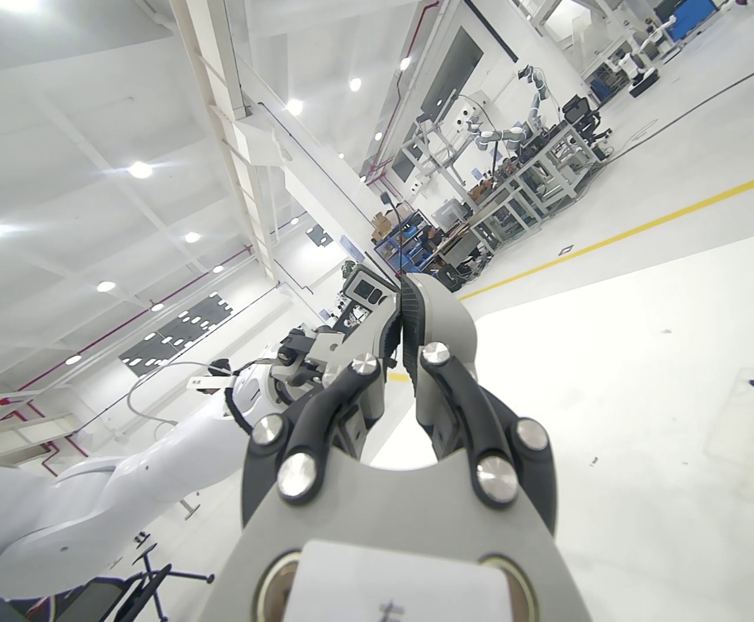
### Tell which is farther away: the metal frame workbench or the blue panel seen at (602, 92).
the blue panel

